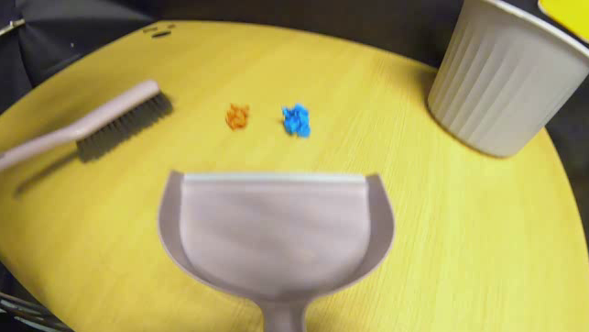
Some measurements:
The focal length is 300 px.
Camera-to-grey dustpan at (277, 226) range?
Options: 26 cm | 14 cm
Answer: 26 cm
Camera-to-small broom at (85, 128) range?
Options: 28 cm | 15 cm
Answer: 28 cm
Camera-to-ribbed grey garbage bin at (507, 75) range?
Options: 11 cm | 27 cm | 17 cm
Answer: 27 cm
Camera-to-point (75, 125) range?
Options: 53 cm | 28 cm
Answer: 28 cm
Camera-to-yellow table at (478, 268) range?
Options: 38 cm | 26 cm | 12 cm | 17 cm
Answer: 26 cm
